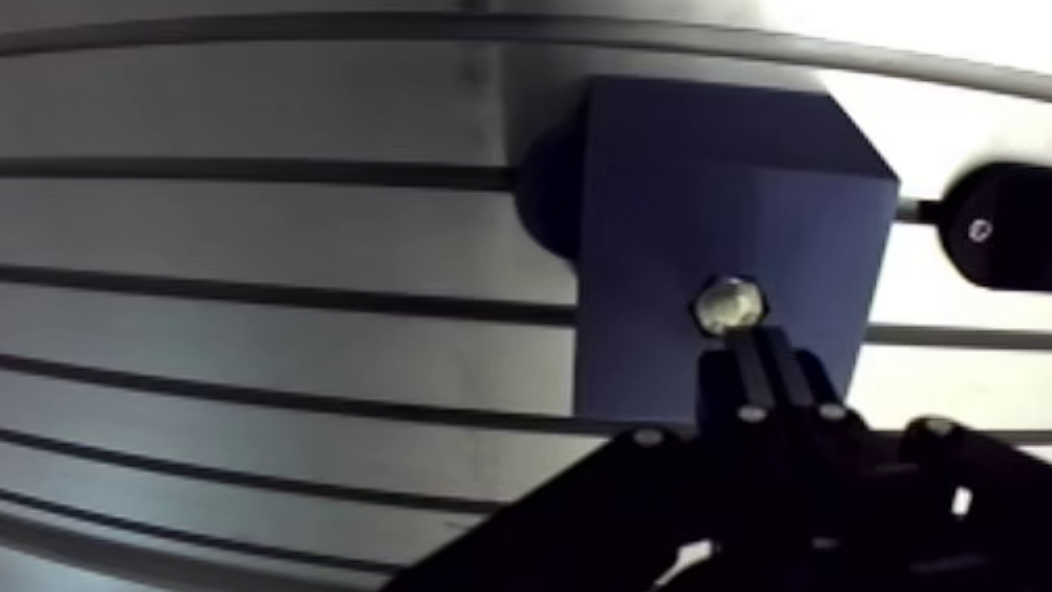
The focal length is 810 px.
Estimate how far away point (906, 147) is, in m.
0.247
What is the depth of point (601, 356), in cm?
20.3
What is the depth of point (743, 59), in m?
0.235
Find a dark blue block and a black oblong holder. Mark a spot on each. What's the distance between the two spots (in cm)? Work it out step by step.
Dark blue block: pixel (737, 174), depth ≈ 17.9 cm
Black oblong holder: pixel (1048, 229), depth ≈ 23.3 cm
Gap across the image ≈ 11.4 cm
Depth gap = 23.3 - 17.9 = 5.4 cm
Distance = √(gap across the image² + depth gap²) = √(11.4² + 5.4²) = 12.6 cm
